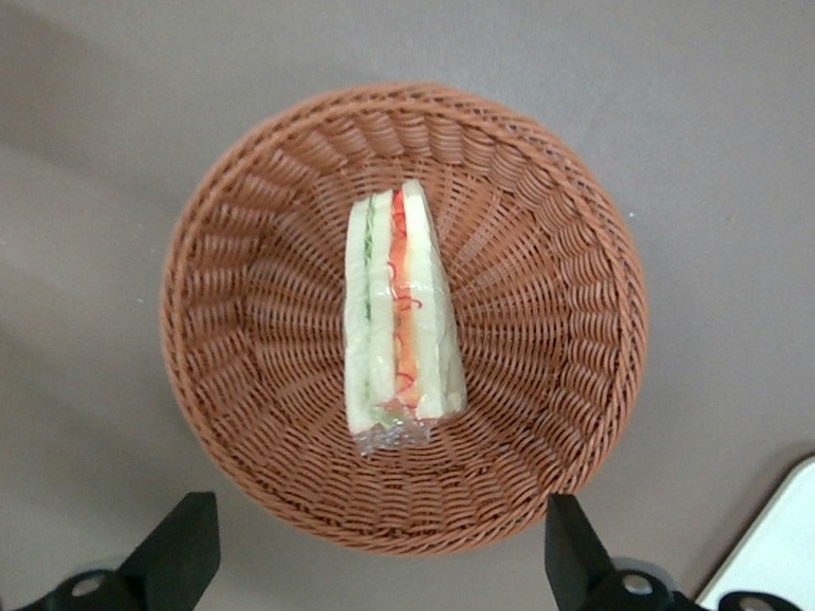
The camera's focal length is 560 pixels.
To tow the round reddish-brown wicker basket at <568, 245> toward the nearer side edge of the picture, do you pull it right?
yes

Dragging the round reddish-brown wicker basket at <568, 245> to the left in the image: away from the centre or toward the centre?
toward the centre

